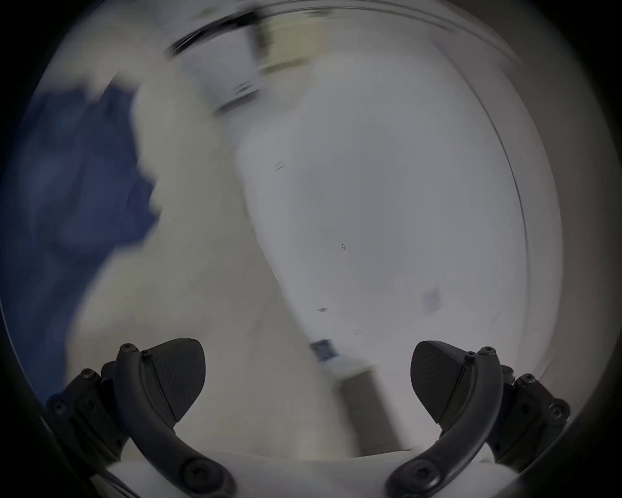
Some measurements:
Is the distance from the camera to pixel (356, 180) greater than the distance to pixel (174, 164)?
yes
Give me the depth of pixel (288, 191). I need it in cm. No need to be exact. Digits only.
114
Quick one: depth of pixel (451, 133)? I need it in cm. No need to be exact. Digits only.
108
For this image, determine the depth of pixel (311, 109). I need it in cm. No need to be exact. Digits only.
109
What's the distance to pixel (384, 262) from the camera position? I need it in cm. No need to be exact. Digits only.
119
